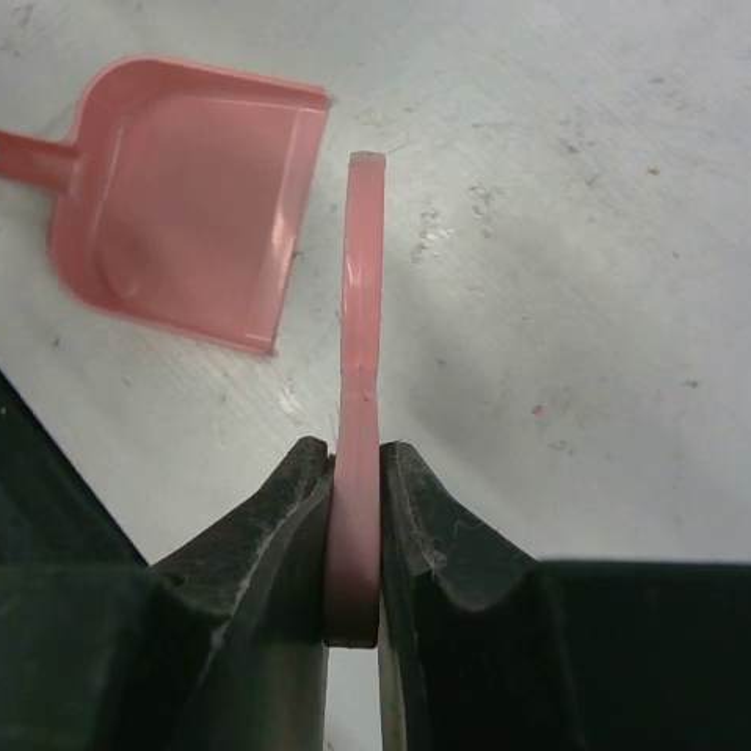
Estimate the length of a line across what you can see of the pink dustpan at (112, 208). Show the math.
Real size ≈ 13.5 cm
Edges: (90, 304), (148, 58)
Size in the image = √((148 - 90)² + (304 - 58)²) = 253 px
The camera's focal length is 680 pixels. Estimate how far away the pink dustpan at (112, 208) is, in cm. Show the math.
Depth = focal length · real size / size in the image = 680 · 13.5 / 253 = 36.3 cm
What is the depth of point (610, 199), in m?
0.337
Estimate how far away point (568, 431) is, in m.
0.339
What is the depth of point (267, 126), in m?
0.369
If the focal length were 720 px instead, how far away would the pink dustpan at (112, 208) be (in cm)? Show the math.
Depth = focal length · real size / size in the image = 720 · 13.5 / 253 = 38.4 cm
